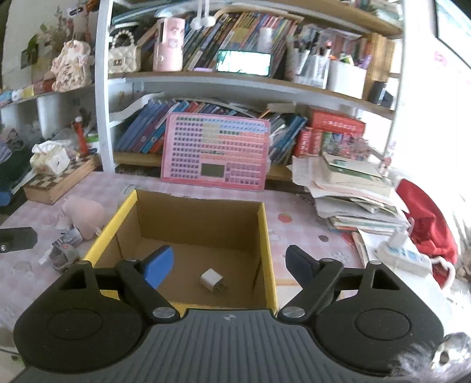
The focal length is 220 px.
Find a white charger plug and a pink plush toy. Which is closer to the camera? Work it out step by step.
White charger plug: at (211, 278), depth ≈ 33.9 cm
Pink plush toy: at (85, 216), depth ≈ 38.4 cm
Compare the depths: 33.9 < 38.4
Closer to the camera: white charger plug
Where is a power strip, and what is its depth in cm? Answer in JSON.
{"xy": [403, 256], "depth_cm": 37.8}
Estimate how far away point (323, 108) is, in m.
0.745
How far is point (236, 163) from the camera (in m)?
0.649
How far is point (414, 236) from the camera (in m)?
0.651
